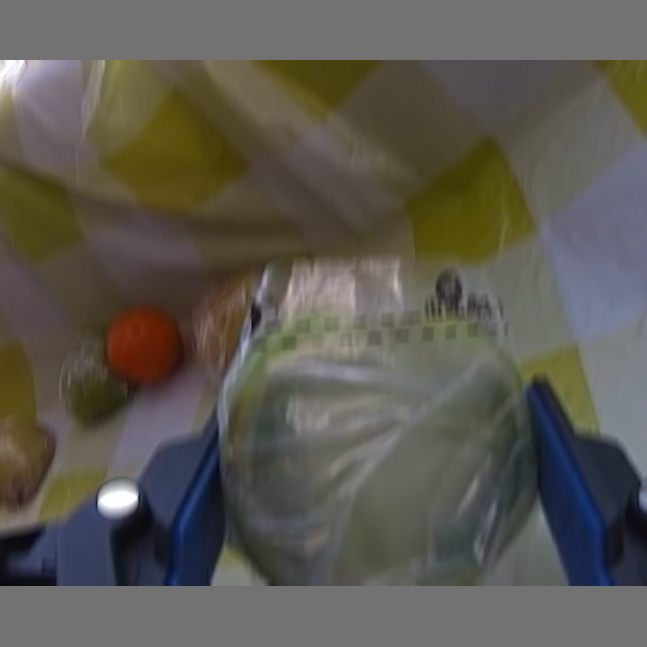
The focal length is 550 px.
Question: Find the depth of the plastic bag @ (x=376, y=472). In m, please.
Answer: 0.091 m

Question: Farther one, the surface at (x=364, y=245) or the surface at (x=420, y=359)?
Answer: the surface at (x=364, y=245)

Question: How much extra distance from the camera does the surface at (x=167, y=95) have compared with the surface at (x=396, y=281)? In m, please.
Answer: 0.131 m

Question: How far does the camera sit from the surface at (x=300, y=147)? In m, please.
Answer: 0.248 m

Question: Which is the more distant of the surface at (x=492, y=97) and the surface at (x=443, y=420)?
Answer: the surface at (x=492, y=97)

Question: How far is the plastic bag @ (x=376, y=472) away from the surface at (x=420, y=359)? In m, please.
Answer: 0.022 m

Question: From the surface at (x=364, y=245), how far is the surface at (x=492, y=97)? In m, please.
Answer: 0.096 m

